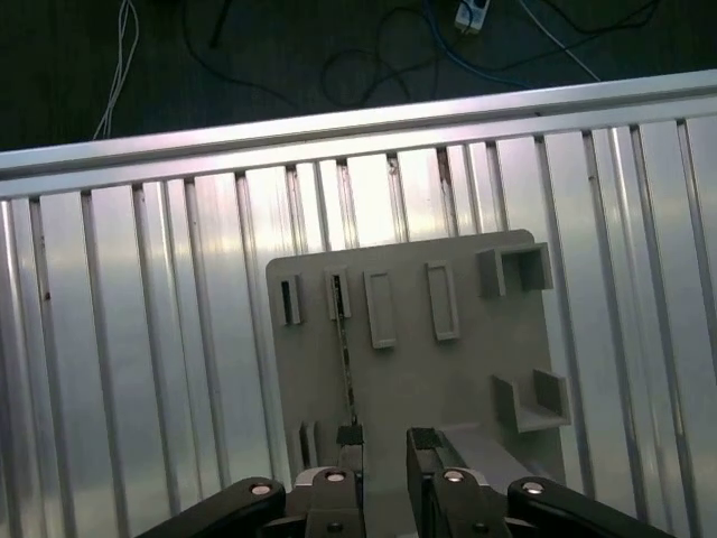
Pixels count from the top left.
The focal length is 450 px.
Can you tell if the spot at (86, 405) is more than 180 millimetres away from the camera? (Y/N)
Y.
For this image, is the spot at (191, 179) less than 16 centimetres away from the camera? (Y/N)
N.
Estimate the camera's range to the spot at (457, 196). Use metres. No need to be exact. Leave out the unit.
0.35
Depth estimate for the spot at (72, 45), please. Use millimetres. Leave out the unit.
1174
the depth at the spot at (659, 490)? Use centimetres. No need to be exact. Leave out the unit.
34
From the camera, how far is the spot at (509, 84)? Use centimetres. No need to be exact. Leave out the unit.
119
